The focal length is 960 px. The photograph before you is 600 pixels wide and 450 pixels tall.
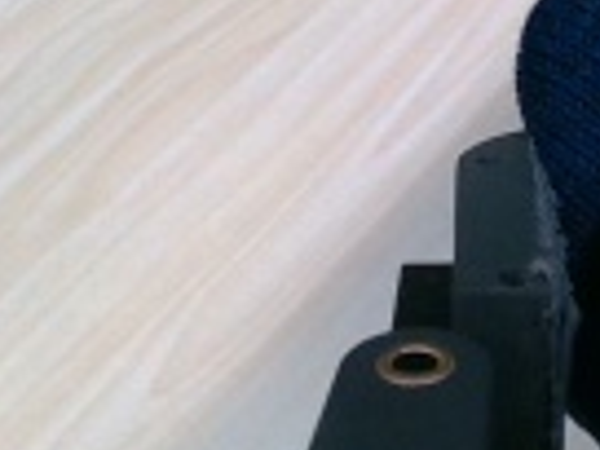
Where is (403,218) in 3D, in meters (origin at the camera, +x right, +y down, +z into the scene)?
(0.033, -0.002, 0.300)

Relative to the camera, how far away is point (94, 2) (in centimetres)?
38.7

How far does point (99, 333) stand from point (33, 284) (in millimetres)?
31

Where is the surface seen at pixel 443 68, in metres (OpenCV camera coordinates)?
(0.049, -0.054, 0.326)

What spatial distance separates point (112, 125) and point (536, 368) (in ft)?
0.948

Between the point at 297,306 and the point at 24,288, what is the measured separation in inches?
3.51

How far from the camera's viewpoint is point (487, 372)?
0.070 m

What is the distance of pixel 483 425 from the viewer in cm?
6.5

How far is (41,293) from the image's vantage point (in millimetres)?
322

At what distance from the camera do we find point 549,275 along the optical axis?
78 millimetres

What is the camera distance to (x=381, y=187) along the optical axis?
30.8 centimetres

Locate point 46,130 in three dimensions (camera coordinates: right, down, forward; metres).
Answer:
(-0.086, -0.034, 0.358)

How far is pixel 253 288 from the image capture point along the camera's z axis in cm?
30.2

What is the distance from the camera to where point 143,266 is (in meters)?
0.316

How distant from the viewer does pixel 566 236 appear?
9.5 centimetres

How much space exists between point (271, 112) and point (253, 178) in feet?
0.088

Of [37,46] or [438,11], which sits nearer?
[438,11]

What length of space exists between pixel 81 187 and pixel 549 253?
0.903 feet
